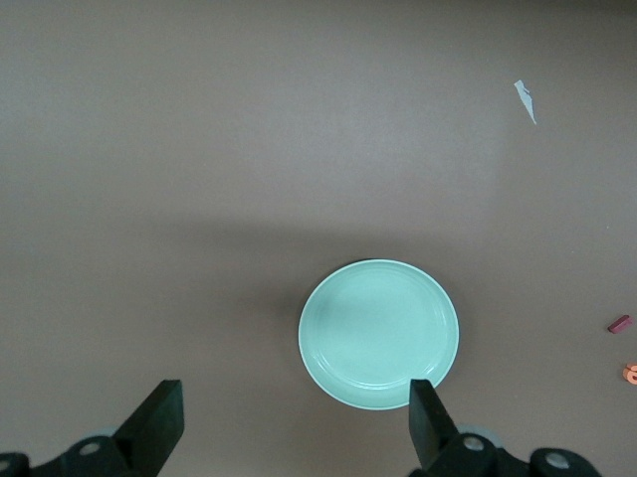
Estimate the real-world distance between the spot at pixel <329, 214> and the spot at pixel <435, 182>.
About 13.4 centimetres apart.
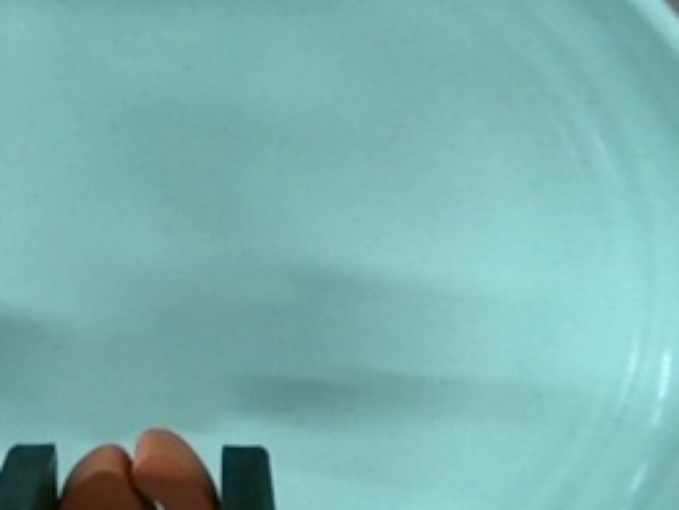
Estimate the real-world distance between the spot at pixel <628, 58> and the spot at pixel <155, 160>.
About 7.7 centimetres apart.
